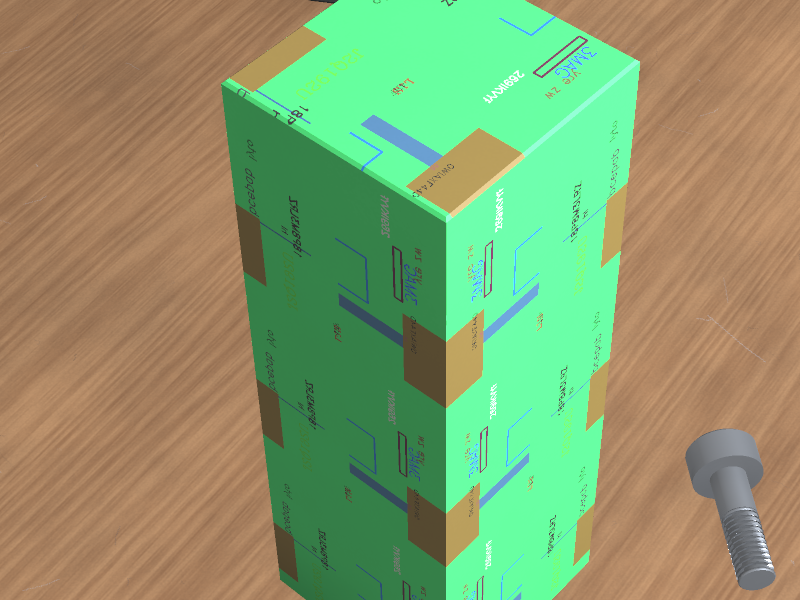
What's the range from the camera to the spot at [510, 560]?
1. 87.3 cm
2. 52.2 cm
2. 52.2 cm
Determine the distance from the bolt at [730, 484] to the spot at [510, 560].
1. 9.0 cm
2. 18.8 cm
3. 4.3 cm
1. 9.0 cm
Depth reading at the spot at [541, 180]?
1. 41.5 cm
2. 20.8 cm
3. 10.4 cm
1. 41.5 cm
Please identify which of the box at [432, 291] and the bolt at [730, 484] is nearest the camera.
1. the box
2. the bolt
1. the box
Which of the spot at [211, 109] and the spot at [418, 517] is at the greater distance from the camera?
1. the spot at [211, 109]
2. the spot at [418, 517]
1. the spot at [211, 109]
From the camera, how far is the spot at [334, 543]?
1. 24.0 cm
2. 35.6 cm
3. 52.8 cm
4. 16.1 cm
3. 52.8 cm
